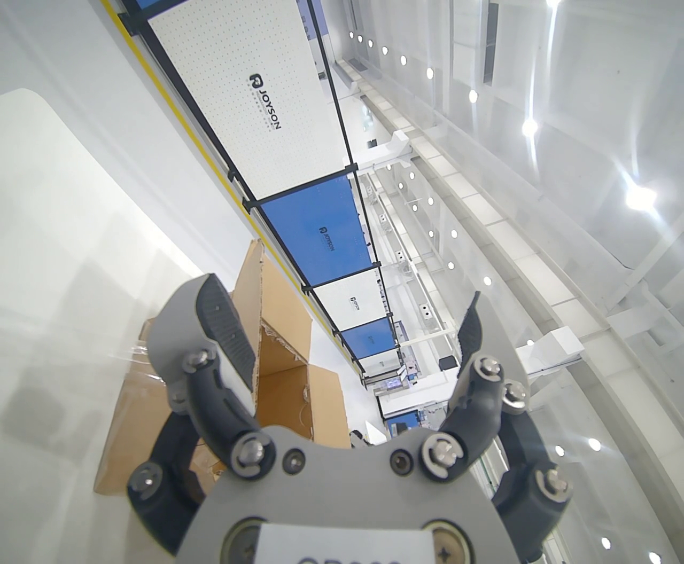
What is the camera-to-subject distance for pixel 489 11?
3785mm

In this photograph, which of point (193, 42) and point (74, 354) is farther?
point (193, 42)

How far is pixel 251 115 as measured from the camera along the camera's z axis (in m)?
1.974

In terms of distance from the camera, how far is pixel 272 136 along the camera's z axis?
6.952ft

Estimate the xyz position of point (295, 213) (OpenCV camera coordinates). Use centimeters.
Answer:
(-55.3, -73.3, 271.4)

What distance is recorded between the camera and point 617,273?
3.606m

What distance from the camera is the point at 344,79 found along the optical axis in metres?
8.064

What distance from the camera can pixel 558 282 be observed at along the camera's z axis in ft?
15.081

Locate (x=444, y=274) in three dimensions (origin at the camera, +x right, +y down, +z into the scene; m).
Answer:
(2.788, -0.219, 7.334)

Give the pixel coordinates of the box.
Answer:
(278, 342)

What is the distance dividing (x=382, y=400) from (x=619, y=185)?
615.9 cm

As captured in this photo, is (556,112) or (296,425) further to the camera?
(556,112)

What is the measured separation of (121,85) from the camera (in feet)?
4.311

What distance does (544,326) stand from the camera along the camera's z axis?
4.758 m

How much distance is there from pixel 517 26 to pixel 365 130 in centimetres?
461.3

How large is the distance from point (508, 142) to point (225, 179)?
5189 mm

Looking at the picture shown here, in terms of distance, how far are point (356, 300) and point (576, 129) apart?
13.446 ft

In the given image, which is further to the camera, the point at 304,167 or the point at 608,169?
the point at 608,169
